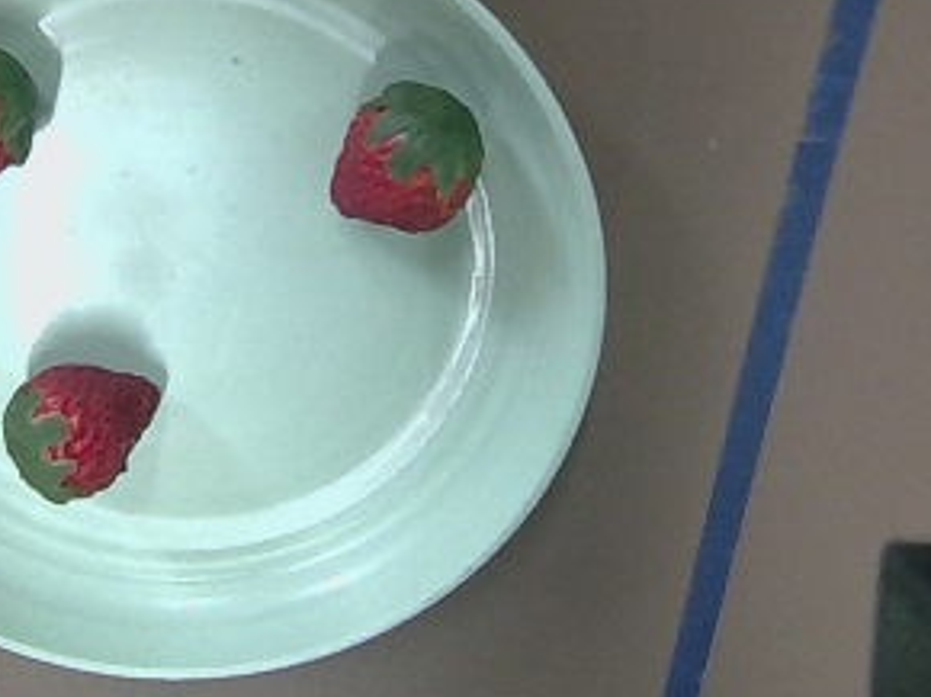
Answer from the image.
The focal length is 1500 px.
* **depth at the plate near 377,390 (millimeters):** 363
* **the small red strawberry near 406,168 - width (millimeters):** 29
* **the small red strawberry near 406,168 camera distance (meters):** 0.314
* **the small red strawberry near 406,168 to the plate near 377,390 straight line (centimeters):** 7.2
